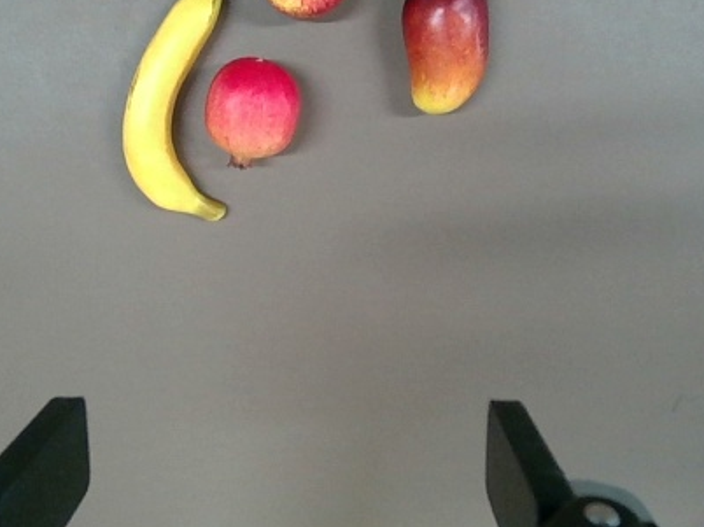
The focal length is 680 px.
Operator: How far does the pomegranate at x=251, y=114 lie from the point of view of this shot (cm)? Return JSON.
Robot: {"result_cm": 51}
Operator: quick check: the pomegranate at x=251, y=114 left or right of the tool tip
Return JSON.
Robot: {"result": "left"}
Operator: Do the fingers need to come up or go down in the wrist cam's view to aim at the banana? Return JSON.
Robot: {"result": "up"}
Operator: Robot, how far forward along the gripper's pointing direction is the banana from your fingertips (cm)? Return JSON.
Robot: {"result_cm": 39}
